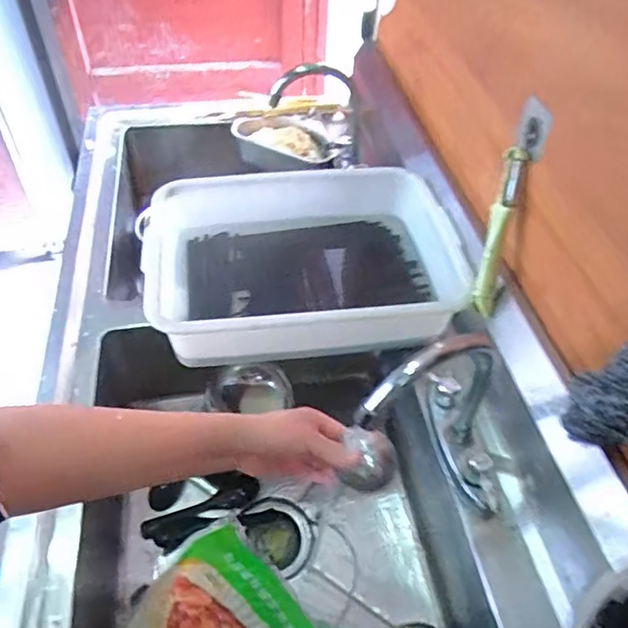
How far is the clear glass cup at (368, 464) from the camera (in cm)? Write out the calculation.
Endpoints: (360, 427), (361, 491)
Actual span ≈ 6.3 cm
Span in pixels = √((361 - 360)² + (491 - 427)²) = 64 px
Focal length ≈ 540 px
Distance = focal length · actual span / span in pixels = 540 · 6.3 / 64 = 53.2 cm
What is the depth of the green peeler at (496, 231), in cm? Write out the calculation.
Endpoints: (518, 146), (478, 313)
Actual span ≈ 20.0 cm
Span in pixels = √((518 - 478)² + (313 - 146)²) = 172 px
Distance = focal length · actual span / span in pixels = 540 · 20.0 / 172 = 62.8 cm
